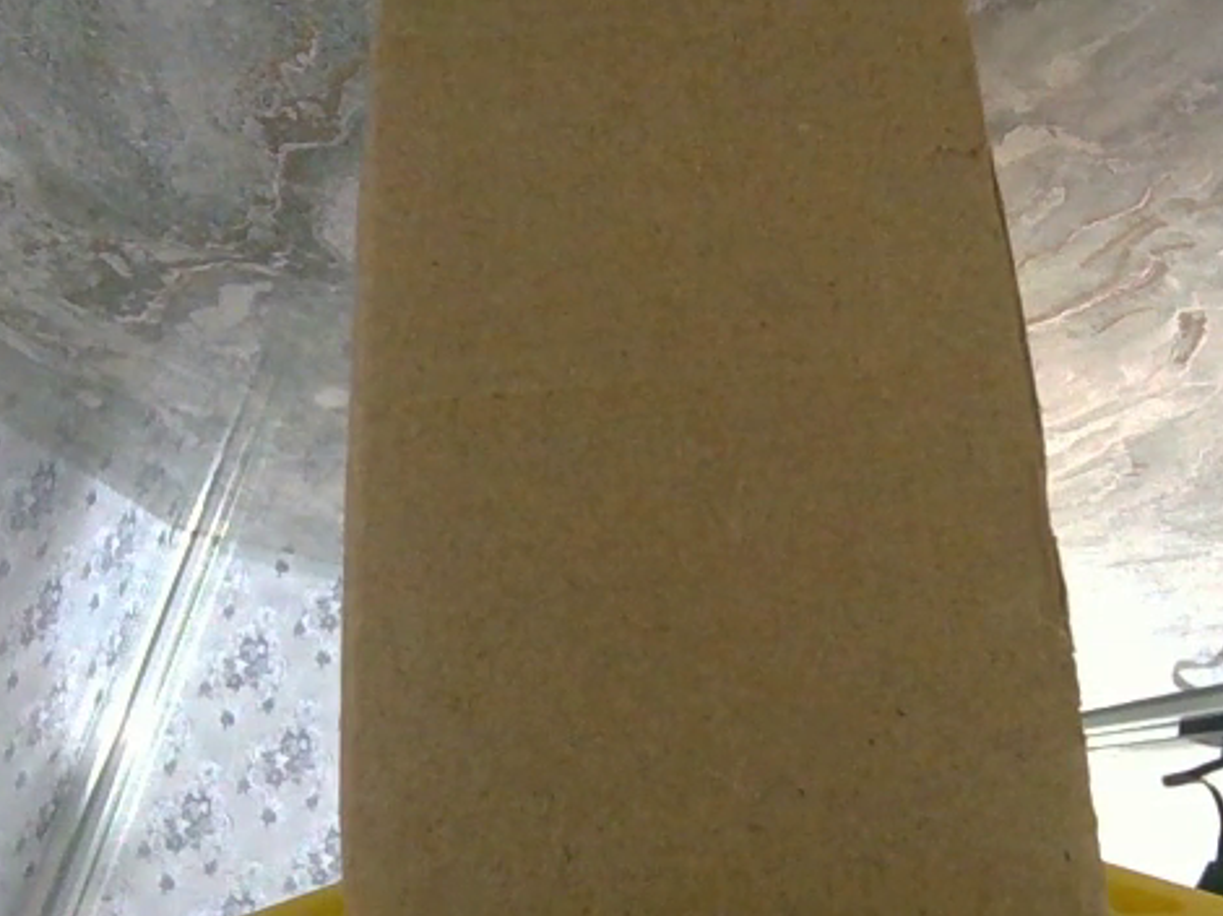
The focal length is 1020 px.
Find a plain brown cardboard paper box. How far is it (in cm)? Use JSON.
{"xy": [724, 860], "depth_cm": 6.6}
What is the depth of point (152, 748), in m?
0.80
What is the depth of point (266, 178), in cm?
25.4
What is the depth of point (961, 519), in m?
0.07
